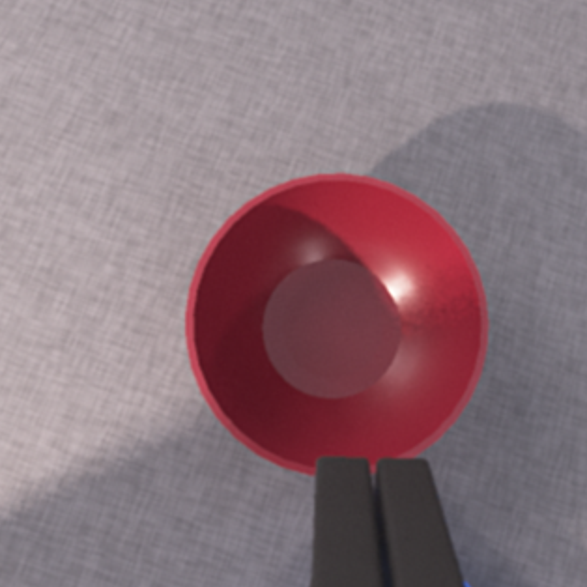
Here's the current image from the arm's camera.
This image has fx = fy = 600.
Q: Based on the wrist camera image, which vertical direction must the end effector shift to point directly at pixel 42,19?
Up.
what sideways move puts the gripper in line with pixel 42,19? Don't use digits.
Left fifteen centimetres.
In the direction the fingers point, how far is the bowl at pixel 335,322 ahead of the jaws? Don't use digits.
Seventeen centimetres.
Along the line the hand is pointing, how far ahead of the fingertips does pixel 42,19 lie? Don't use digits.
Twenty-two centimetres.
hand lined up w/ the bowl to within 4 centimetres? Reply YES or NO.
YES.
